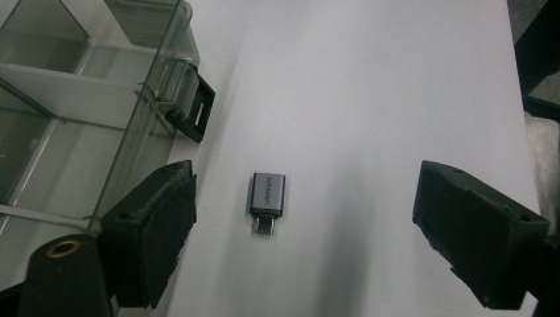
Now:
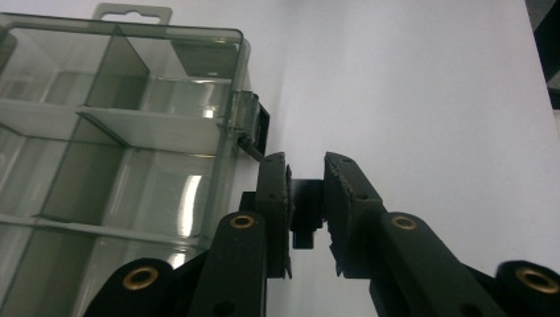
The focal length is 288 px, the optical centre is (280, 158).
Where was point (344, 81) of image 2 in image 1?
[304, 63]
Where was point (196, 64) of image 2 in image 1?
[138, 30]
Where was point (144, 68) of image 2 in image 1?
[82, 31]
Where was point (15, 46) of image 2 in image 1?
out of view
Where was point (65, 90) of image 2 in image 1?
out of view
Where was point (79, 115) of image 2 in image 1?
out of view
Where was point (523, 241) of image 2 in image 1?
hidden
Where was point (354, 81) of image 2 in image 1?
[315, 64]
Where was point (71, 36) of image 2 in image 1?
out of view
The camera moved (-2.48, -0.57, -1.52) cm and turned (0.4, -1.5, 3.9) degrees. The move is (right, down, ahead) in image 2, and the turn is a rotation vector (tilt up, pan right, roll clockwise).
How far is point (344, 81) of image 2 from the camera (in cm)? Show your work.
Same point in image 1: (304, 63)
Lens distortion: small
Corrected for the turn = (304, 63) rotated by (-0.4, 1.5, -3.9) degrees = (305, 63)
Shift in x = 305 - 344 = -39 px
Pixels from centre = 305 - 280 = 25 px
Depth = (focal length * move right - pixels from centre * move ahead) / shift = (288 * (-2.48) - 25 * (-1.52)) / (-39) = (-714.24 - (-38)) / (-39) = -676.24 / (-39) = 17.3 cm
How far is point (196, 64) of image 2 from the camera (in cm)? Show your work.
Same point in image 1: (138, 30)
Lens distortion: small
Corrected for the turn = (138, 30) rotated by (-0.4, 1.5, -3.9) degrees = (140, 44)
Shift in x = 140 - 196 = -56 px
Pixels from centre = 140 - 280 = -140 px
Depth = (focal length * move right - pixels from centre * move ahead) / shift = (288 * (-2.48) - (-140) * (-1.52)) / (-56) = (-714.24 - 212.8) / (-56) = -927.04 / (-56) = 16.6 cm
